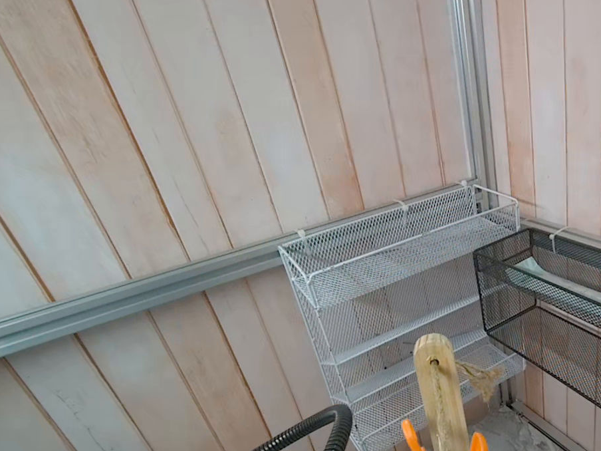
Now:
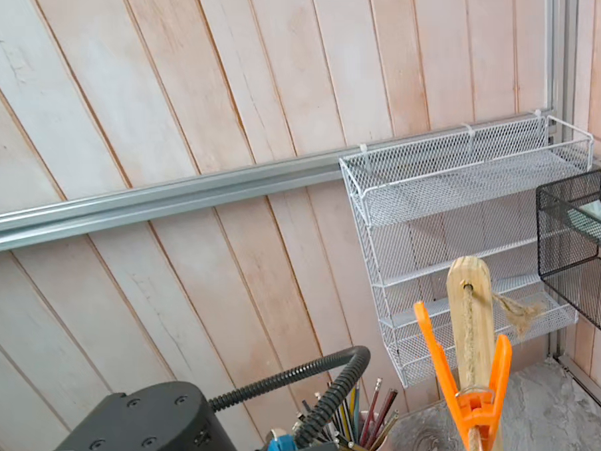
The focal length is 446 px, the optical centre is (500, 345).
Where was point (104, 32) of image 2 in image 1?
[20, 151]
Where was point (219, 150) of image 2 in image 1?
[149, 252]
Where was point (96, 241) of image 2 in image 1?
[14, 362]
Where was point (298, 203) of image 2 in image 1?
[237, 294]
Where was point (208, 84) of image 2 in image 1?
[135, 191]
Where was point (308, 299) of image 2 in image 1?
[254, 388]
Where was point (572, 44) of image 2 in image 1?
[487, 122]
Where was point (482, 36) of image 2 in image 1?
[404, 122]
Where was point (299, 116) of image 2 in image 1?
[232, 210]
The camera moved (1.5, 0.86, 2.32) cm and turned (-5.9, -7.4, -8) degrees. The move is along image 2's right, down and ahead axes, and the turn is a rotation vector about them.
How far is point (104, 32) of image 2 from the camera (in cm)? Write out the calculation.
In image 1: (20, 151)
Lens distortion: small, but non-square pixels can throw off triangulation
Depth ≈ 44.8 cm
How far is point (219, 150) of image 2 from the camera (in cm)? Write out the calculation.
In image 1: (149, 252)
Lens distortion: small, but non-square pixels can throw off triangulation
Depth ≈ 53.4 cm
